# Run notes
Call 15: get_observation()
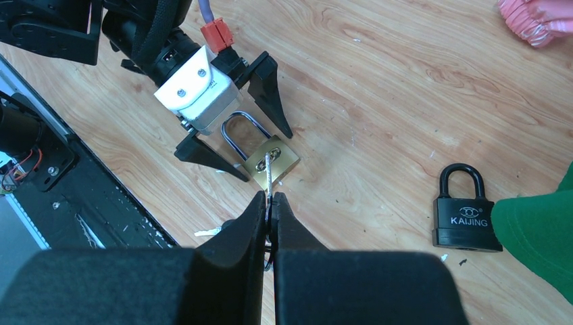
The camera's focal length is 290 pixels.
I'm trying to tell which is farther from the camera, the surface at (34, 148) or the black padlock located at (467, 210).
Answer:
The surface at (34, 148)
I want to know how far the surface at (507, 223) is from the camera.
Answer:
About 18.6cm
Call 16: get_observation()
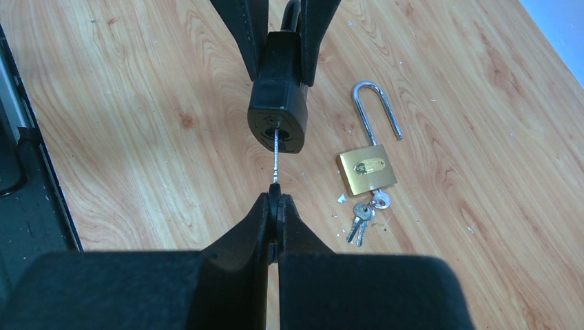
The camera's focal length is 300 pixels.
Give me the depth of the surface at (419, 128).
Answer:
About 36.1cm
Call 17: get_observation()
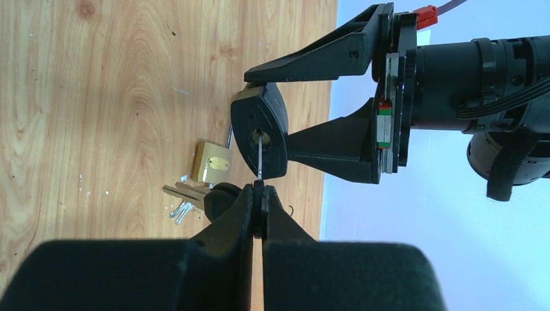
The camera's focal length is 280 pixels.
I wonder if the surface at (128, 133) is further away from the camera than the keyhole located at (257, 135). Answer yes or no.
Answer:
Yes
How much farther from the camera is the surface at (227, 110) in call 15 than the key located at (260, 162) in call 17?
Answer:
5.0cm
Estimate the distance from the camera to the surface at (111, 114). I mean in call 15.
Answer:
About 44.3cm
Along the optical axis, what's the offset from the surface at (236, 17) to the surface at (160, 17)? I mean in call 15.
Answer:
About -21.8cm
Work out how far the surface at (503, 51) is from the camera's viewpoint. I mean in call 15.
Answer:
About 34.5cm
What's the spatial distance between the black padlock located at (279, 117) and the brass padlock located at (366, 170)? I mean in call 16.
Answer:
About 18.6cm
